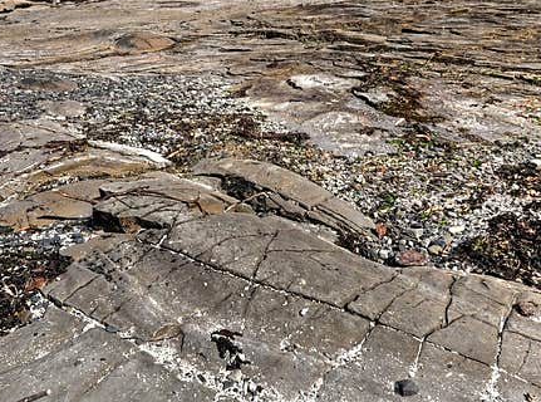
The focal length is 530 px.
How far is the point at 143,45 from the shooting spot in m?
15.3

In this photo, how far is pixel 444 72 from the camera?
512 inches

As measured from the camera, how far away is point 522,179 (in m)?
7.57

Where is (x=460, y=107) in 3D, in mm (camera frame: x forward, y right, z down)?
(10473, 3423, -1743)

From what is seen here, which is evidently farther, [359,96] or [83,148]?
[359,96]

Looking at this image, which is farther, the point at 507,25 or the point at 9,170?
the point at 507,25

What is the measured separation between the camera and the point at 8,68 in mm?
12871

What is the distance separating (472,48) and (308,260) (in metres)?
12.5

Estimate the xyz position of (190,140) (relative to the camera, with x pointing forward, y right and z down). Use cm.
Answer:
(849, -132, -99)

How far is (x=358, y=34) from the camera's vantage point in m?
16.8

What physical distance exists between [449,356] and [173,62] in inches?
448

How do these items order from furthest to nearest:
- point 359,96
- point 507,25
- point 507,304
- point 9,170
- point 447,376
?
1. point 507,25
2. point 359,96
3. point 9,170
4. point 507,304
5. point 447,376

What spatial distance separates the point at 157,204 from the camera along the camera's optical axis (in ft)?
18.5

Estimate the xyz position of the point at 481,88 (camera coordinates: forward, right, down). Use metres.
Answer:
(11.75, 4.26, -2.33)

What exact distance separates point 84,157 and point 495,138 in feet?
20.7

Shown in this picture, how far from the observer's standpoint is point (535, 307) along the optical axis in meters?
4.79

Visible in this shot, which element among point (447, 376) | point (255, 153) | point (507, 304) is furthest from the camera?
point (255, 153)

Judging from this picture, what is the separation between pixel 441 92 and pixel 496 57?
13.5 feet

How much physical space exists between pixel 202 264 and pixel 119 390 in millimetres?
1476

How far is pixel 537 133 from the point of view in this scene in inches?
362

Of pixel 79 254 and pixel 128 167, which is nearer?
pixel 79 254

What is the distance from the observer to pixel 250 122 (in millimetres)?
9420

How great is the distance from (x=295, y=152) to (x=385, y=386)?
4699 mm
